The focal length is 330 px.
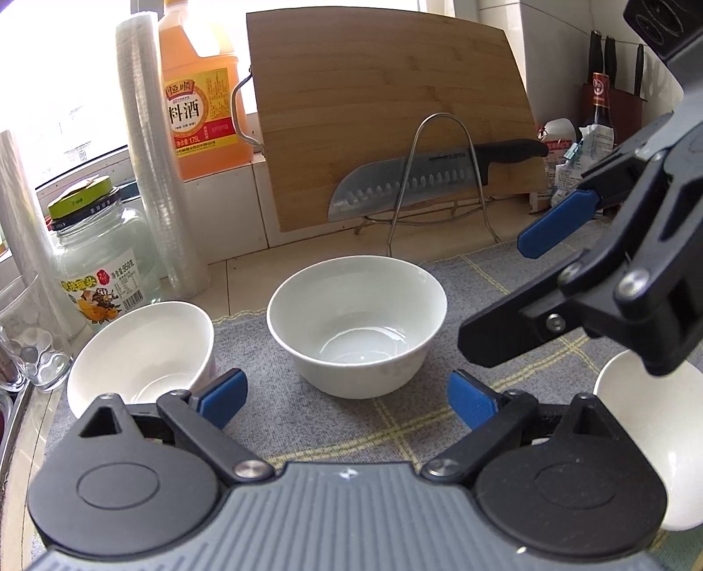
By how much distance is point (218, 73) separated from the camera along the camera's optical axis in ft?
0.911

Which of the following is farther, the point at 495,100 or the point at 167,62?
the point at 495,100

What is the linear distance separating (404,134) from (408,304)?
18.7 cm

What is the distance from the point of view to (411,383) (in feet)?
0.668

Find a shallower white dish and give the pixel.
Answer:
(659, 439)

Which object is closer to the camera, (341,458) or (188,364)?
(341,458)

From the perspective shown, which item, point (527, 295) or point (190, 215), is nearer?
point (527, 295)

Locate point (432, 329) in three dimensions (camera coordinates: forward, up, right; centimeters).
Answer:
(18.4, -2.1, 4.8)

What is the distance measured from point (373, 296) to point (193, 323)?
12.9 centimetres

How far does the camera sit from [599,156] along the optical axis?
35.7 cm

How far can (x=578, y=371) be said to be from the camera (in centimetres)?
18.7

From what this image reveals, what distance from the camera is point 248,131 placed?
0.332 metres

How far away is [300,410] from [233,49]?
1.271 ft

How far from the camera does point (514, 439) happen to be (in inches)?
2.79

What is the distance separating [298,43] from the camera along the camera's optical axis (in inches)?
10.21

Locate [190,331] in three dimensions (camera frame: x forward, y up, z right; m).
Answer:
(0.204, -0.026, -0.107)

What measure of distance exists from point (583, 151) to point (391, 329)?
41.7 cm

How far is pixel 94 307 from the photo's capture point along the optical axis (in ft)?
0.780
